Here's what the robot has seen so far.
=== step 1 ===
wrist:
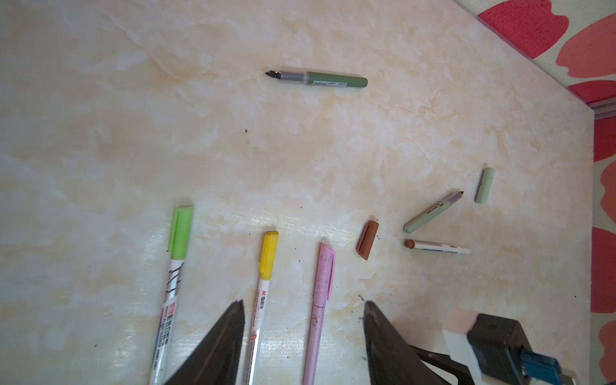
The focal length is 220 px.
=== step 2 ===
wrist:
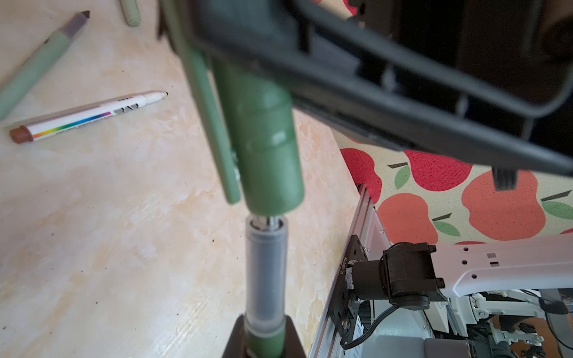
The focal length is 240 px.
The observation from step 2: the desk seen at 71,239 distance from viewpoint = 152 millimetres
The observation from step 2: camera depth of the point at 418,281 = 374 millimetres
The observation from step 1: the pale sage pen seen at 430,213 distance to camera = 287 millimetres
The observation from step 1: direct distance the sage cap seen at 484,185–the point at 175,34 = 439 millimetres
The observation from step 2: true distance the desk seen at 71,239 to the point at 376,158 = 659 millimetres
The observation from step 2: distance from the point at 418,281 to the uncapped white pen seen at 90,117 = 440 millimetres
